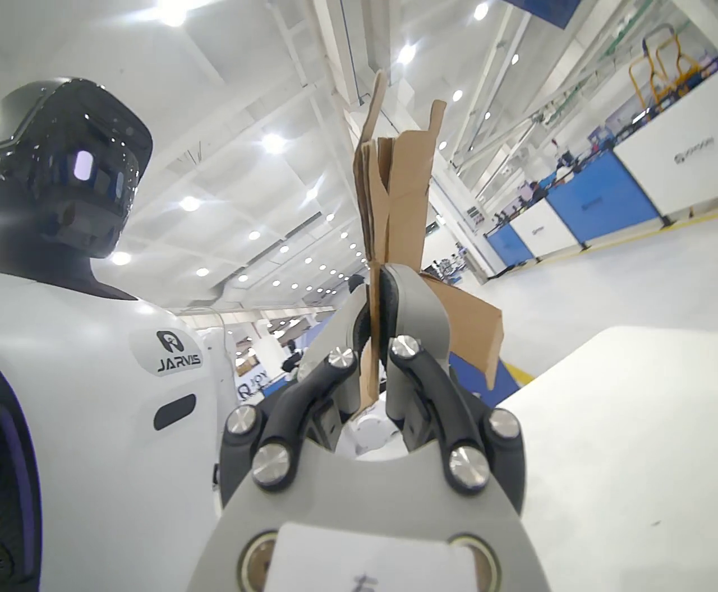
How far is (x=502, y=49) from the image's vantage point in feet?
13.39

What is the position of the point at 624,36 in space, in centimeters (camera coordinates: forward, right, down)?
(317.7, 329.0, -326.6)

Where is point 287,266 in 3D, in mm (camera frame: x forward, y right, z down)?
(6903, -2047, -526)

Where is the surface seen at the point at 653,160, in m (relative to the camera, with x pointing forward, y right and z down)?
(2.788, 3.072, -1.385)

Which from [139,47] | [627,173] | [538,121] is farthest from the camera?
[538,121]

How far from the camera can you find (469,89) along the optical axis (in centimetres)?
484.6

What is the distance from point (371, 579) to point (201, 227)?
560.0 cm

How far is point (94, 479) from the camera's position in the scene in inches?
7.73

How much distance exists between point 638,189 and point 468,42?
10.944ft

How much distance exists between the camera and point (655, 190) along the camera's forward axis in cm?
297.3

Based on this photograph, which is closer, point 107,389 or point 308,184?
point 107,389

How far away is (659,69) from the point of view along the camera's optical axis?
284.7 centimetres

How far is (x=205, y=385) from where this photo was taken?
345mm

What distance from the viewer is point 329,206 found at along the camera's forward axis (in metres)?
6.44

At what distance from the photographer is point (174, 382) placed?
280 mm

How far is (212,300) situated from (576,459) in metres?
6.97

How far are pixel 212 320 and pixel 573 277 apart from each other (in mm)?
6936

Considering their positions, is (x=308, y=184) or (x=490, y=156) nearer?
(x=308, y=184)

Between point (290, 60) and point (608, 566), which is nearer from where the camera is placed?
point (608, 566)

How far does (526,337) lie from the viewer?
2824 mm

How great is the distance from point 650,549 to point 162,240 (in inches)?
223.57

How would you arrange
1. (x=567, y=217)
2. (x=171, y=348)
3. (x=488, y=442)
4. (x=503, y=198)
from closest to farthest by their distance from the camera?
(x=488, y=442) < (x=171, y=348) < (x=567, y=217) < (x=503, y=198)

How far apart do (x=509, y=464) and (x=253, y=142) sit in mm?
4720
